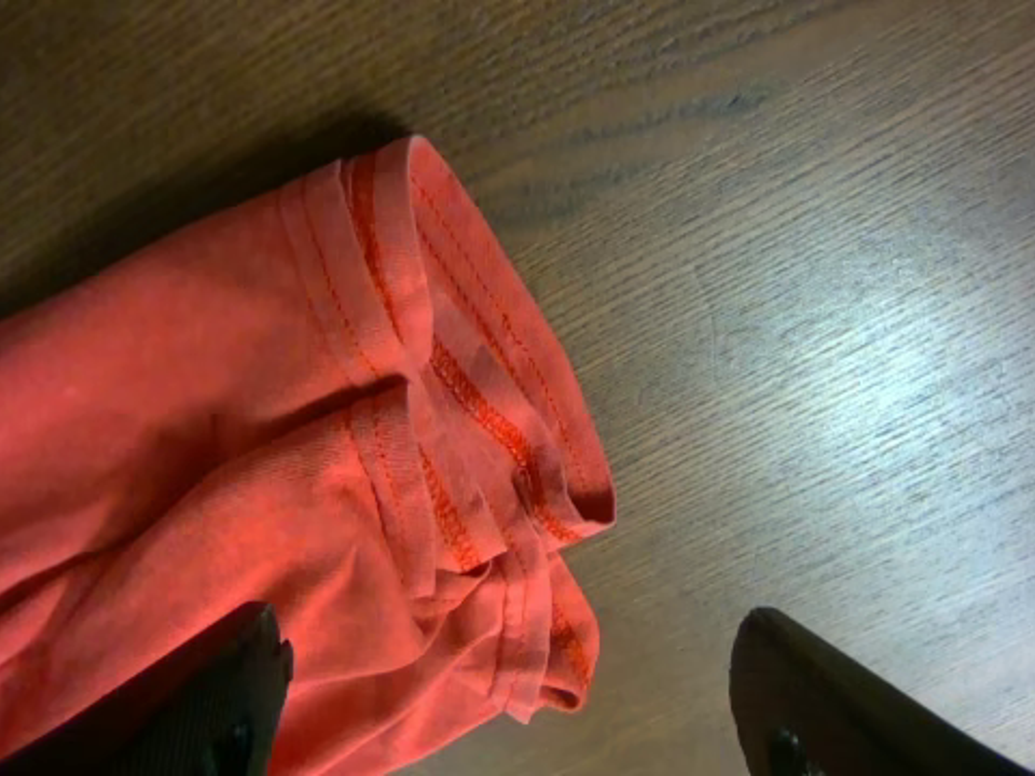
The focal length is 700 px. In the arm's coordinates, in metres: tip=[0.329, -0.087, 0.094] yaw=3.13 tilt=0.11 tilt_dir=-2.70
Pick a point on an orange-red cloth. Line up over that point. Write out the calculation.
Orange-red cloth: pixel (277, 423)
Going straight down, the gripper lands at: (474, 389)
Error right in the picture ≈ -0.046 m
Error up in the picture ≈ -0.002 m
Picture right, in the arm's axes = (cos(yaw), sin(yaw)) = (cos(3.13), sin(3.13)) = (-1.000, 0.012)
Picture up, in the arm's axes = (-sin(yaw), cos(yaw)) = (-0.012, -1.000)
Move = error right * picture right + error up * picture up = -0.046 * (-1.000, 0.012) + (-0.002) * (-0.012, -1.000) = (0.046, 0.001) m
New position = tip + move = (0.329, -0.087) + (0.046, 0.001) = (0.375, -0.086) m
Length of the move = sqrt(0.046^2 + 0.001^2) = 0.046 m
Lined up before moving (within 0.02 m)? 0.046 >= 0.02, so no
